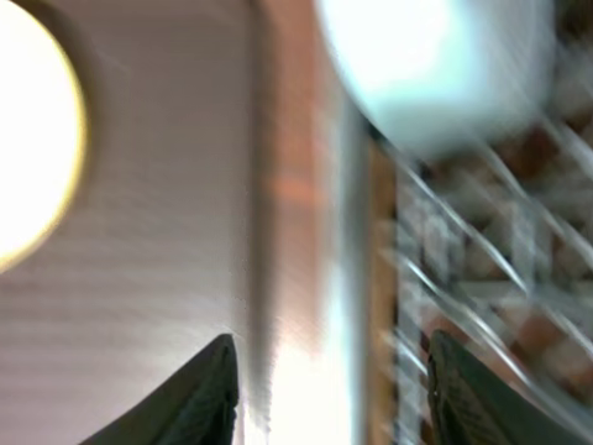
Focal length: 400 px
When the light blue bowl located at (x=440, y=62) is dragged toward the photo's centre, which side of it trails, left or right?
Answer:
right
Is it true that the part of the light blue bowl located at (x=440, y=62) is anywhere but the right half of the image?
Answer:
no
